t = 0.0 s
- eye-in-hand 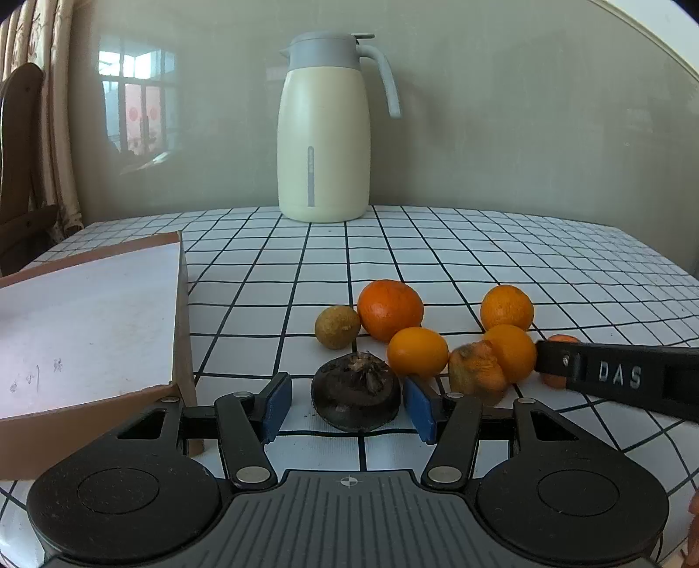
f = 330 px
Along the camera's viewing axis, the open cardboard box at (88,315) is 0.219 metres out.
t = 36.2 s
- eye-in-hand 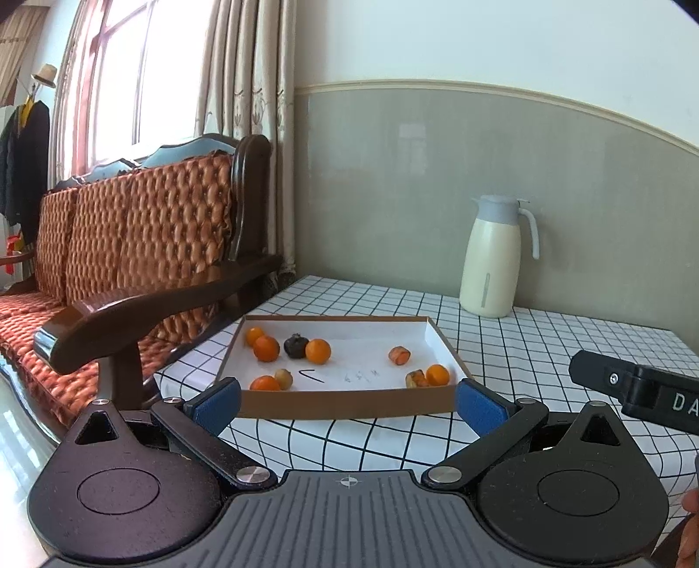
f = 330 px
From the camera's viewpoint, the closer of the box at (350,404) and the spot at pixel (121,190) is the box at (350,404).
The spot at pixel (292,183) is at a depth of 0.874 metres.
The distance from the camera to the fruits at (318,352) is 0.491 metres.
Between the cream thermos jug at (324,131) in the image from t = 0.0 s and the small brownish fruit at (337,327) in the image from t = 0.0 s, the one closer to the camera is the small brownish fruit.
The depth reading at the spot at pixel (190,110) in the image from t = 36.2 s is 1.014 metres.
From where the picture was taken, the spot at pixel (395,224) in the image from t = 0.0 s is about 0.441 metres away.
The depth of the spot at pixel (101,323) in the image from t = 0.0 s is 0.212 metres.
